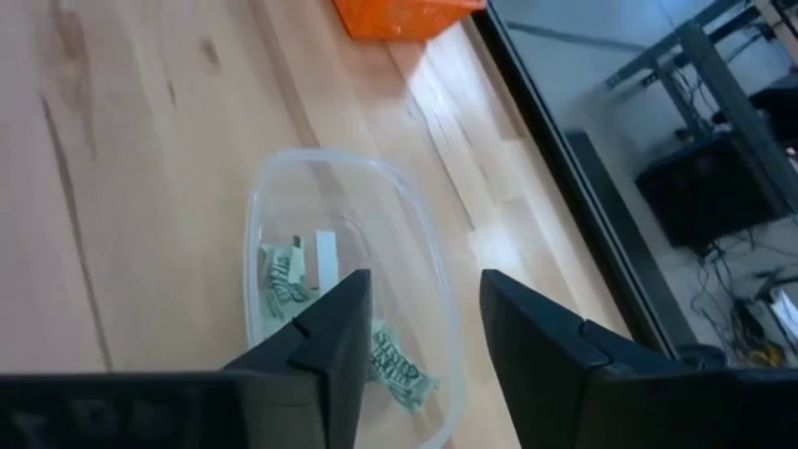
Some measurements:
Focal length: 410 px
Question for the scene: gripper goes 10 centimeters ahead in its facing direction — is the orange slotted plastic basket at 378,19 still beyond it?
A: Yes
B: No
A
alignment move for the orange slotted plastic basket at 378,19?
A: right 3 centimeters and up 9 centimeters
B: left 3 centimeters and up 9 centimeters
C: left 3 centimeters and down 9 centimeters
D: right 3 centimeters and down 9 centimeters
B
